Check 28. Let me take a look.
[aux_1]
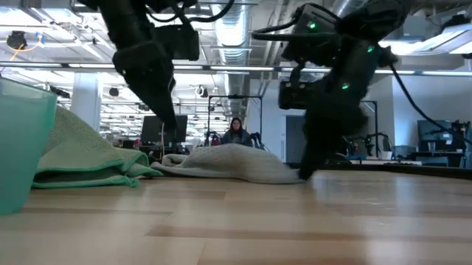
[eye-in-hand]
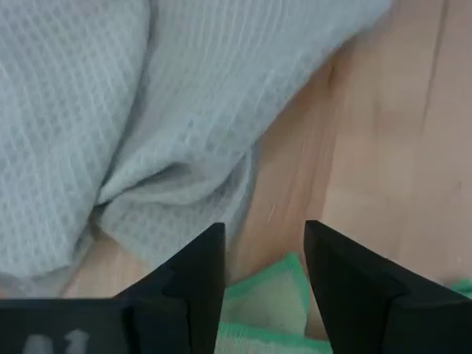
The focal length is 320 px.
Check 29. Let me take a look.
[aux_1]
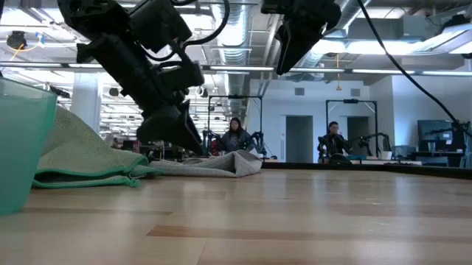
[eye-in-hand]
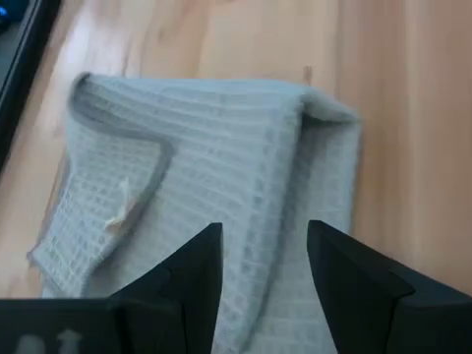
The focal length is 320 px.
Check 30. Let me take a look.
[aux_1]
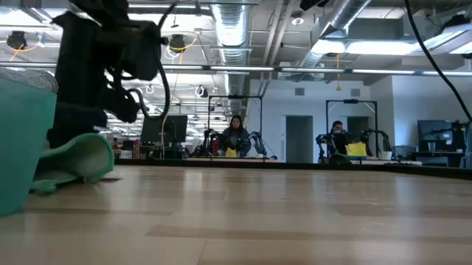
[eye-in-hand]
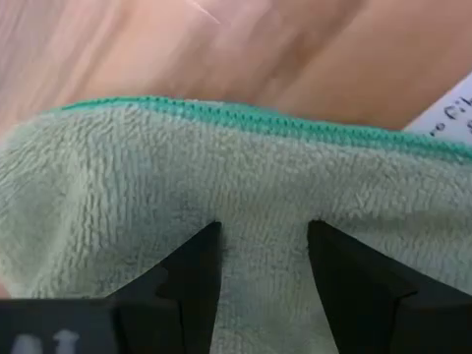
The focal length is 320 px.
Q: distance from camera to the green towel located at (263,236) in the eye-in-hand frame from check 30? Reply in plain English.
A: The range from the camera to the green towel located at (263,236) in the eye-in-hand frame from check 30 is 4.4 inches.
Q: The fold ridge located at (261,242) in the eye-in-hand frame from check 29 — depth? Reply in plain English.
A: The fold ridge located at (261,242) in the eye-in-hand frame from check 29 has a depth from the camera of 5.6 inches.
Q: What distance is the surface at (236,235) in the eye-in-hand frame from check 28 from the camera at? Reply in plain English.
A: Looking through the camera, the surface at (236,235) in the eye-in-hand frame from check 28 is about 7.2 inches away.
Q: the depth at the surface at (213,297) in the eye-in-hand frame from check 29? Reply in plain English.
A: The distance between the lens and the surface at (213,297) in the eye-in-hand frame from check 29 is 3.3 inches.
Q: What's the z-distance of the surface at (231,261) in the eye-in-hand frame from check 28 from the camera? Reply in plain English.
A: The surface at (231,261) in the eye-in-hand frame from check 28 appears at a camera distance of 7.1 inches.
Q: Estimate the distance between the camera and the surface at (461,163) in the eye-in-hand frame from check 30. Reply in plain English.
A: The camera is separated from the surface at (461,163) in the eye-in-hand frame from check 30 by 3.7 inches.
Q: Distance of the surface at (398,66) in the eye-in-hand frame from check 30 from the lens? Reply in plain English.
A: The estimated depth of the surface at (398,66) in the eye-in-hand frame from check 30 from the camera is 3.5 inches.
